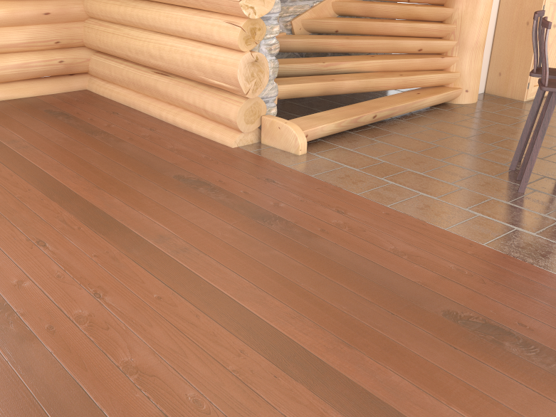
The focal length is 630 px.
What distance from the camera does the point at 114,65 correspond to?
754 cm

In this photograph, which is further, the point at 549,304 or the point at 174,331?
the point at 549,304

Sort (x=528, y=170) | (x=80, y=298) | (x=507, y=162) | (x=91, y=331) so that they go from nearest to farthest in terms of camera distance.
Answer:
1. (x=91, y=331)
2. (x=80, y=298)
3. (x=528, y=170)
4. (x=507, y=162)

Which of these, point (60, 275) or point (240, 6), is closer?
point (60, 275)

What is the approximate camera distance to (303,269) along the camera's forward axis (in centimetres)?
381

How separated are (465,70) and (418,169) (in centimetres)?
278

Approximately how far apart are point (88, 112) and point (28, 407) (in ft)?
16.1

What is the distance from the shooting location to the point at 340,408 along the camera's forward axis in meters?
2.67

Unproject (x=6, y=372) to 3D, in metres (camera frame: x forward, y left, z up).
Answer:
(2.81, 1.23, -0.74)

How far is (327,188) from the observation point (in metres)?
5.07

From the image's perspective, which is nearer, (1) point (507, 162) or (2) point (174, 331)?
(2) point (174, 331)

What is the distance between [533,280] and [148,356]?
2297 mm

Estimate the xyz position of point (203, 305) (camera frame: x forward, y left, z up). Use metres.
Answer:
(3.39, 0.40, -0.53)

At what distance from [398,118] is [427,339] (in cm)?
437

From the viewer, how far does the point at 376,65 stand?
290 inches

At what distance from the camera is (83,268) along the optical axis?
3722 mm

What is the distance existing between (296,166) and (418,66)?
2.89 m

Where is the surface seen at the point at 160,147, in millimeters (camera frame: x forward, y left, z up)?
(5918, 1104, 571)

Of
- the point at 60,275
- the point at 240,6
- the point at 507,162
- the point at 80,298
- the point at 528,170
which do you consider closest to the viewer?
the point at 80,298

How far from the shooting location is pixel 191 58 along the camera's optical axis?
615cm

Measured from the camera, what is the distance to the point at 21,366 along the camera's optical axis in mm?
2858

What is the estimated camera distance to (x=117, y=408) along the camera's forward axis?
2625 mm

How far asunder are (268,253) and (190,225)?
0.66m
